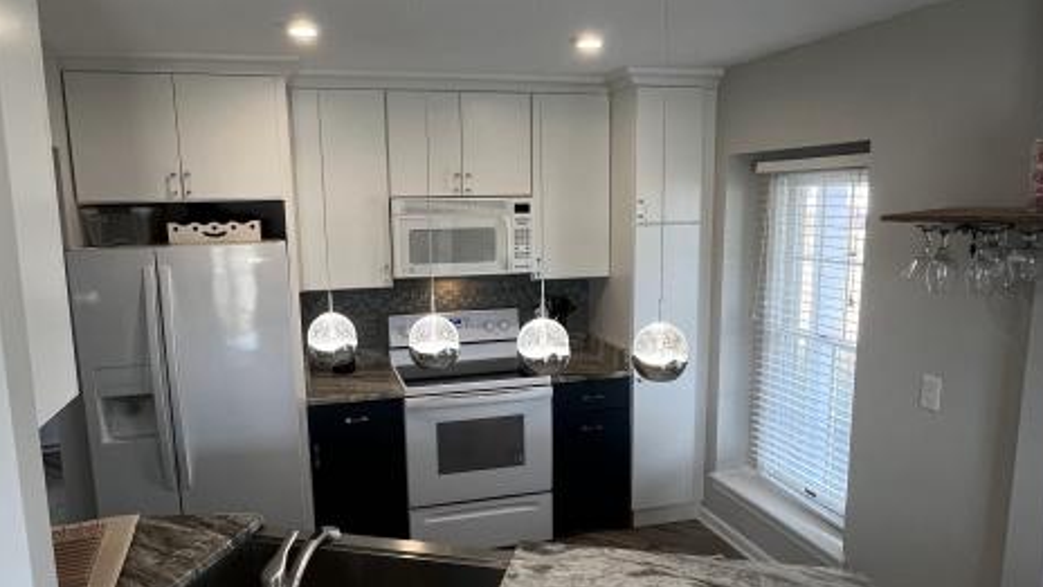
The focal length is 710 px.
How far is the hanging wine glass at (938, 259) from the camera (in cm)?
223.6
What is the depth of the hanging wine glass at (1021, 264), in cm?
199.8
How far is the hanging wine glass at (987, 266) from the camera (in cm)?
207.4
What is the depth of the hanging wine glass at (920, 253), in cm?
235.0
